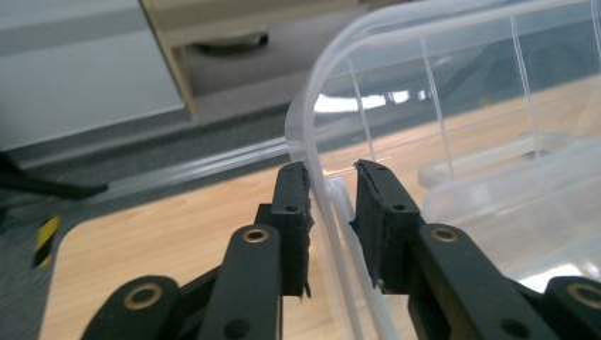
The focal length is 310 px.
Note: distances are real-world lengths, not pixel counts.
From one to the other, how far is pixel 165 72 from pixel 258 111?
40.0 centimetres

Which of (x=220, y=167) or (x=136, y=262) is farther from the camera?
(x=220, y=167)

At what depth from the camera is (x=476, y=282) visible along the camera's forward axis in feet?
0.18

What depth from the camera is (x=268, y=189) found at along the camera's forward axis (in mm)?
349

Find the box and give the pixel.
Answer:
(312, 106)

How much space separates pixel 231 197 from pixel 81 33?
3.364 feet

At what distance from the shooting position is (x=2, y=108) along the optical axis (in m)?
1.07

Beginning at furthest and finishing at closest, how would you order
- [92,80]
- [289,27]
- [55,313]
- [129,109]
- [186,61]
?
[289,27]
[186,61]
[129,109]
[92,80]
[55,313]

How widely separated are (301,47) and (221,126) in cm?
70.6

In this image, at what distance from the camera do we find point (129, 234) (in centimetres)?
32.1

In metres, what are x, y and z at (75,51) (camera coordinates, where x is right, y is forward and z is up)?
(-0.756, 1.024, 0.396)

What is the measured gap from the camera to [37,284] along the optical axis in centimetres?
91.5

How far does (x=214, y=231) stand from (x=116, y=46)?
1037mm

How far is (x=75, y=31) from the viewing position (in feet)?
3.23

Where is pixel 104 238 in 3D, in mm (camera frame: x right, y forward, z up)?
(-206, 319, -72)

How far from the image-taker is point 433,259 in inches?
2.49

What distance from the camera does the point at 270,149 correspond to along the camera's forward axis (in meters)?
1.21

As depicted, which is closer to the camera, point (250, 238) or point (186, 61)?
point (250, 238)
